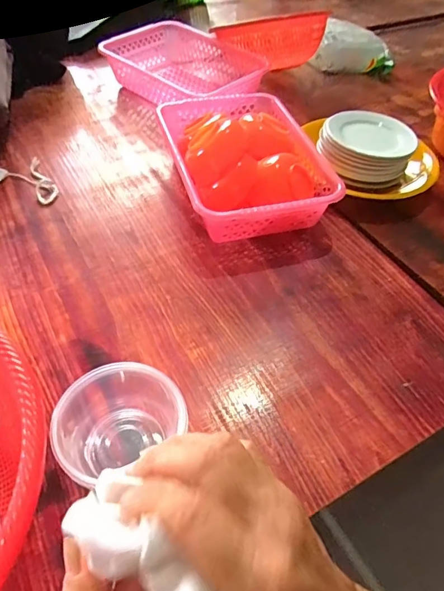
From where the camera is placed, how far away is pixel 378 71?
1.071 metres

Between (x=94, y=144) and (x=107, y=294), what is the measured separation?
35.1cm

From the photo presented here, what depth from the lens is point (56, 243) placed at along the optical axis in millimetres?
628

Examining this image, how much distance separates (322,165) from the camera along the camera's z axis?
67.0 centimetres

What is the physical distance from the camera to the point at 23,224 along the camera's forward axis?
0.651 meters

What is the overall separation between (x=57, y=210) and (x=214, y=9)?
1007mm

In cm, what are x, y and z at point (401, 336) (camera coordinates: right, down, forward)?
(22.2, 5.1, 55.0)

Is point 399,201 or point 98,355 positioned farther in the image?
point 399,201

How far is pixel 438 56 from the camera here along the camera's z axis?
3.845 feet

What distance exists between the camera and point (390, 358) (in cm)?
52.8

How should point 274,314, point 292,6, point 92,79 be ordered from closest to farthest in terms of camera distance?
1. point 274,314
2. point 92,79
3. point 292,6

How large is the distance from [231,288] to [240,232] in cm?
8.6

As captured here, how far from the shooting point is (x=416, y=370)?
0.520 metres

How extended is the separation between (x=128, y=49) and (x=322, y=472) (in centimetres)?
91.2

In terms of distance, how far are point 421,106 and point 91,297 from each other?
0.798 metres

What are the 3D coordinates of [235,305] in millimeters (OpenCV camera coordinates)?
(17, 13, 567)

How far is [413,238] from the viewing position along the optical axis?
670mm

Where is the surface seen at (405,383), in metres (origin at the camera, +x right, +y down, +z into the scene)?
(0.209, 0.101, 0.507)

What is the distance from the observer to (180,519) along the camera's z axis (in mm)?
179

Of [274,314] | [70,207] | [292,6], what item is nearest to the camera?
[274,314]

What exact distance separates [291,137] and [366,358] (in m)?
0.361

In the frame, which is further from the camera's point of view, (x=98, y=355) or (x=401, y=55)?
(x=401, y=55)

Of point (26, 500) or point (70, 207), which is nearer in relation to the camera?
point (26, 500)
